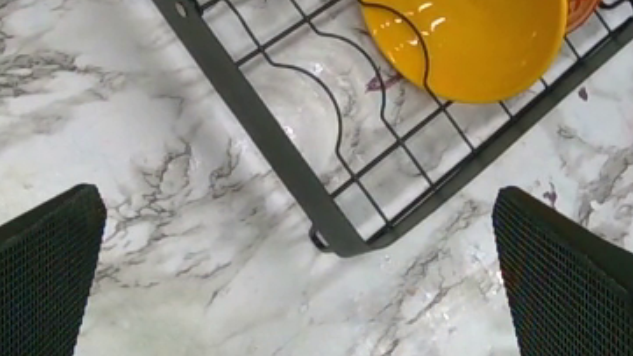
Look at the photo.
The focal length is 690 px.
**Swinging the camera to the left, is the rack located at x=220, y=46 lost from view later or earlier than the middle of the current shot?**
later

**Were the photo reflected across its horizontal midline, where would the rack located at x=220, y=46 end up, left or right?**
left

